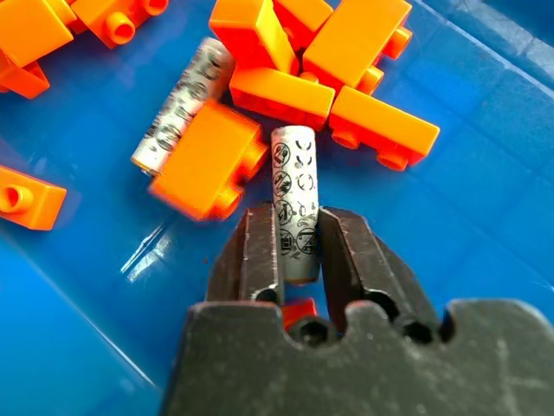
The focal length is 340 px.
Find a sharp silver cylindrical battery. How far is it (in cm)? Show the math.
Pixel: (293, 142)
Endpoints: (292, 126), (299, 282)
Size in pixels = √((299 − 292)² + (282 − 126)²) = 156 px
True size ≈ 4.6 cm
Depth = focal length × true size ÷ size in pixels = 340 × 4.6 ÷ 156 = 10.0 cm
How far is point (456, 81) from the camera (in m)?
0.12
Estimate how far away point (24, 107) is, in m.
0.12
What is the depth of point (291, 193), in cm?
10.1
